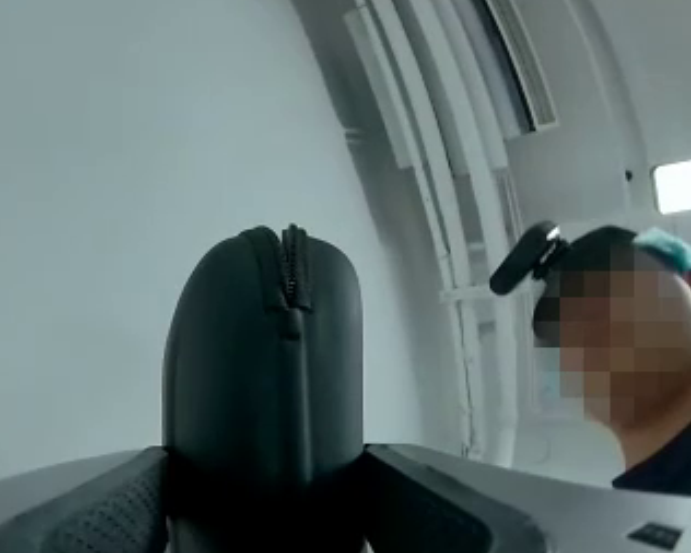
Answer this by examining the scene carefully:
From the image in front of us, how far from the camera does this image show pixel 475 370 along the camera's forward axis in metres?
1.78

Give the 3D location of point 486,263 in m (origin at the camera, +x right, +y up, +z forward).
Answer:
(0.705, 0.066, 1.656)

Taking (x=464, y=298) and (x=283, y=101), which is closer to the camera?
(x=283, y=101)

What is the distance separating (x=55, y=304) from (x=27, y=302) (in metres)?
0.05

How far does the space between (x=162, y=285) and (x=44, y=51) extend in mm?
592

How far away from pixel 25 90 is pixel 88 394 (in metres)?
0.62

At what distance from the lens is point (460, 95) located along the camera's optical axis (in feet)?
4.63

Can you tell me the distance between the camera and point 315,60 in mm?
1474

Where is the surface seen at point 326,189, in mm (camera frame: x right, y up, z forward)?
(-68, 355, 1325)

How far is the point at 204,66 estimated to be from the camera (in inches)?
33.00

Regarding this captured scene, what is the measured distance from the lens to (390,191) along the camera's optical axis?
195.4cm

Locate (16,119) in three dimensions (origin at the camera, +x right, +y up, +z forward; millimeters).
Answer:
(-592, 312, 392)

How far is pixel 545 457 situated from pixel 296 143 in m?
2.11

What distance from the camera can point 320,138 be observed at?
135.1 cm

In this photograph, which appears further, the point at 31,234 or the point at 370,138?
the point at 370,138

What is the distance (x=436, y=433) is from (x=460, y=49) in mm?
2247

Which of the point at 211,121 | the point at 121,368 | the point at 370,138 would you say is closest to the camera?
the point at 121,368

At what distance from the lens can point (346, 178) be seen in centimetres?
149.6

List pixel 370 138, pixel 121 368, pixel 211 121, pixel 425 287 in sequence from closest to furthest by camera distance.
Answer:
pixel 121 368 < pixel 211 121 < pixel 370 138 < pixel 425 287

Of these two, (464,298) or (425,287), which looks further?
(425,287)

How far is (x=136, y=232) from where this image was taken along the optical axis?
60.3cm

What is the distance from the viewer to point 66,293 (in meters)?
0.46

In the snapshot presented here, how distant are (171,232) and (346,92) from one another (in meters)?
1.42
